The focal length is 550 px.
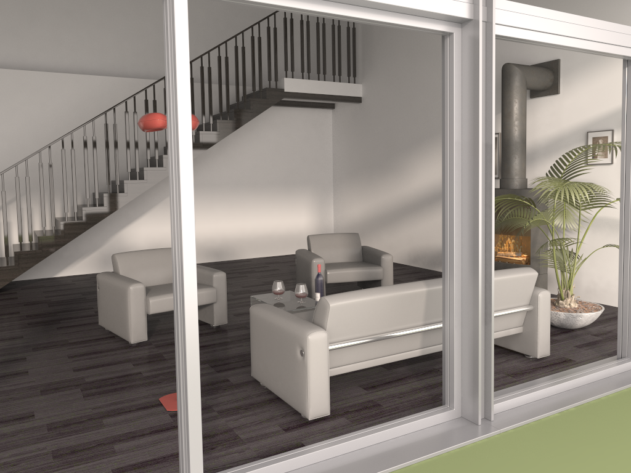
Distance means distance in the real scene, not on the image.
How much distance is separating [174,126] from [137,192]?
580 centimetres

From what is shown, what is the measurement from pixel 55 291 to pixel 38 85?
3041 millimetres

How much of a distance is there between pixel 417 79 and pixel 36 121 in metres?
5.60

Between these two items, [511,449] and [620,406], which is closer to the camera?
[511,449]

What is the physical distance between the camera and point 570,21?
3.29m

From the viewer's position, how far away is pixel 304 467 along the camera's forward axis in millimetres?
2607

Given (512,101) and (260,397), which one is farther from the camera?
(512,101)

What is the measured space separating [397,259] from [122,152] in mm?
4662

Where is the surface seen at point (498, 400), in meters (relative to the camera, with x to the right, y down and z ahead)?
(1.07, 1.08, 3.19)

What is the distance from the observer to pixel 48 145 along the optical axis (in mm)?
7073

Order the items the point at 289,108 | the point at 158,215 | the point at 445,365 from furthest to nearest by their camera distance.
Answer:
the point at 289,108 > the point at 158,215 > the point at 445,365

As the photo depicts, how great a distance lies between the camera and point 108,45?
364 inches

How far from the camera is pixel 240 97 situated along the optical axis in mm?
9406

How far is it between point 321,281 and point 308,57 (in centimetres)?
512

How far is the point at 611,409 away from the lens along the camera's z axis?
10.6 ft

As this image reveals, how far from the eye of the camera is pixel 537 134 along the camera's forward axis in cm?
641

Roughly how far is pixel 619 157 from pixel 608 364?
2.66 meters

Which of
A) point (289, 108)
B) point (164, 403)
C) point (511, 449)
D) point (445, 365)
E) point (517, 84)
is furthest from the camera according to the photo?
point (289, 108)

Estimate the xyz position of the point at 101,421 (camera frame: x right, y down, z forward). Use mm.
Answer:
(-1247, 1205, 3188)

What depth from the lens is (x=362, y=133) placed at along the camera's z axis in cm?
951

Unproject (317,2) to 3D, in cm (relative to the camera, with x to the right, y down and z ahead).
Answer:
(1, -98, 252)

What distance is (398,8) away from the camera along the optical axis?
8.79ft
